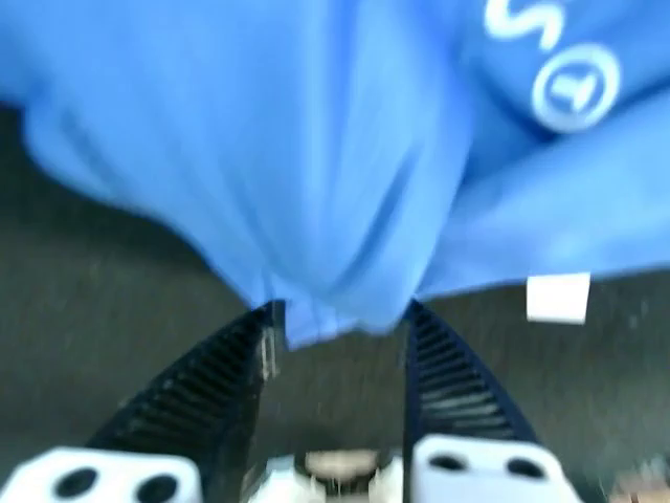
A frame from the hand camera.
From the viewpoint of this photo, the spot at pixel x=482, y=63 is 12.0 centimetres away.
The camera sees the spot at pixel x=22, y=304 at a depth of 14.3 centimetres.
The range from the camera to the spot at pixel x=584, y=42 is 12.0 centimetres.
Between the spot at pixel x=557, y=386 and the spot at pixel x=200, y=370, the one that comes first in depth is the spot at pixel x=200, y=370.
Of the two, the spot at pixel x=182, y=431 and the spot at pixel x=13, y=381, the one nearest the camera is the spot at pixel x=182, y=431.
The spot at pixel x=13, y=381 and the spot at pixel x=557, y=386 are 20.1 centimetres apart.
